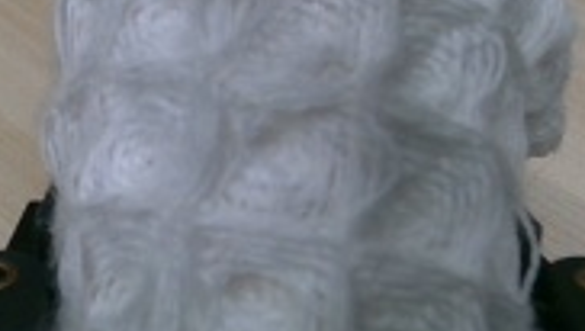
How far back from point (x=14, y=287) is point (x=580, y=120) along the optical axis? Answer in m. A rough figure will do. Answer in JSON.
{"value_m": 0.08}
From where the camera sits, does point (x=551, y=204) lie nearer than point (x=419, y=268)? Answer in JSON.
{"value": false}
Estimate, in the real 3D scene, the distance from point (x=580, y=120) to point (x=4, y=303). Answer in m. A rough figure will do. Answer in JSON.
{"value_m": 0.12}
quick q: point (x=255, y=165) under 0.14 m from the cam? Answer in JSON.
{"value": true}
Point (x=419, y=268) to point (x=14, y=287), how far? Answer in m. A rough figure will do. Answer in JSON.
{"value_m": 0.04}
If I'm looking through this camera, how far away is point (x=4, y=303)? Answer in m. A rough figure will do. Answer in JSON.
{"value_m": 0.07}
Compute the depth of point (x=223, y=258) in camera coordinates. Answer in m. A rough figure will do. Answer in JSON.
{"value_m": 0.06}
